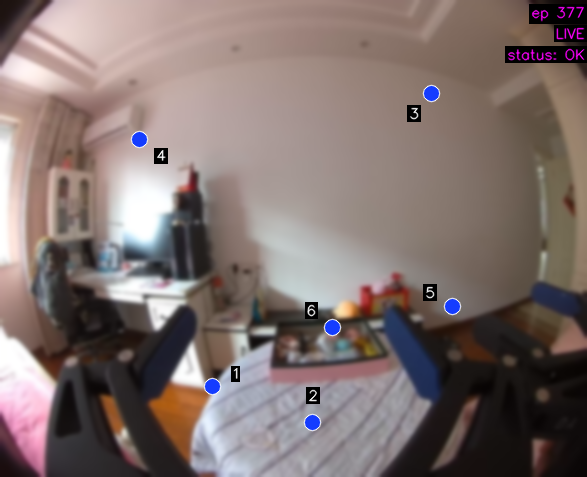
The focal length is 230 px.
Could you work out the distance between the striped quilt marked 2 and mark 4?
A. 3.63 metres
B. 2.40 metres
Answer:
B
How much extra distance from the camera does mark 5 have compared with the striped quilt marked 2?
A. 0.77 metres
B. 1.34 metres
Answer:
B
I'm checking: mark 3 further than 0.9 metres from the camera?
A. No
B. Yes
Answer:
B
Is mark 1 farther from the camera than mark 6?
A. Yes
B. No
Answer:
A
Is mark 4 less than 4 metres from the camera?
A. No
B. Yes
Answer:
B
